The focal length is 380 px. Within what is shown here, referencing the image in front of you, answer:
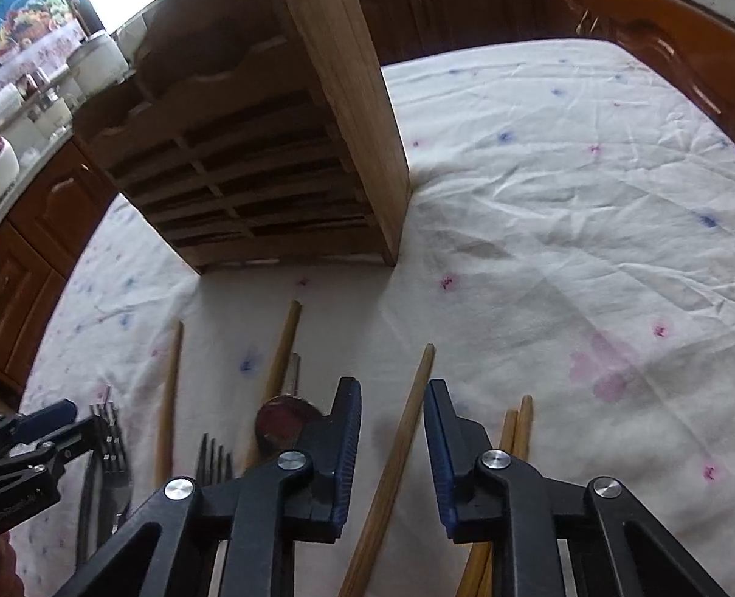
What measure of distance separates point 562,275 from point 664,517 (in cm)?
10.9

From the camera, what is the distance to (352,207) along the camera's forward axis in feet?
0.512

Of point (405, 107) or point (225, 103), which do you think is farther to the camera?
point (405, 107)

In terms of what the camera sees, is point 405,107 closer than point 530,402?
No

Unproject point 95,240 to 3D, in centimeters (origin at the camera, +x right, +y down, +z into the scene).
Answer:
(-32.5, -6.7, 35.6)

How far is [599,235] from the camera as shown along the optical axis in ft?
0.491

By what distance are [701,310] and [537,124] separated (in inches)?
6.24

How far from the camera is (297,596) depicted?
0.106 meters

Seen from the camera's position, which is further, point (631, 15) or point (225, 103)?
point (631, 15)

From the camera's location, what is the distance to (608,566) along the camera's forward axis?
0.044 meters

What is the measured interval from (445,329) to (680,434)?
105 millimetres

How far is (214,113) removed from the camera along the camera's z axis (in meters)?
0.125

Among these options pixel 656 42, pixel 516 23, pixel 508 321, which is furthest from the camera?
pixel 516 23

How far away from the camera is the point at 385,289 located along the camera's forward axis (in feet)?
0.569

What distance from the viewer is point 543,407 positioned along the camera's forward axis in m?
0.120

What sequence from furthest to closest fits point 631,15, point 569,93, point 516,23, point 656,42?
point 516,23, point 631,15, point 656,42, point 569,93

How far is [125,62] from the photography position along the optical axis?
4.074ft

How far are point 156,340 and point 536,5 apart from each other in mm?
1138

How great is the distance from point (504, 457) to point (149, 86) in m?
0.176

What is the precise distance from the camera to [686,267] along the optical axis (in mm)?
124

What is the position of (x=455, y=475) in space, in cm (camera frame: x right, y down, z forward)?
(1.9, 3.9, 7.5)

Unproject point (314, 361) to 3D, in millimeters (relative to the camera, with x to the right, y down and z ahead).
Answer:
(-24, 28, 163)

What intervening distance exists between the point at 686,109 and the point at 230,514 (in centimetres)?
35.0
